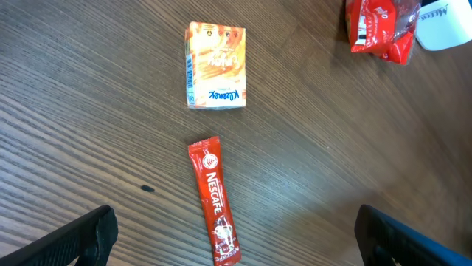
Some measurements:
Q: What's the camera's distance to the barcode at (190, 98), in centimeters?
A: 22.0cm.
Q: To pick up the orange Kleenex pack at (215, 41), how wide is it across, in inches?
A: 2.1in.
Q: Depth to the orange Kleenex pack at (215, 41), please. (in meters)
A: 0.212m.
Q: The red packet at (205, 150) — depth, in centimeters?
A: 24.0cm.
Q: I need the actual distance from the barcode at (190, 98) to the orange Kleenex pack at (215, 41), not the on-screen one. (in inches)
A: 2.2in.
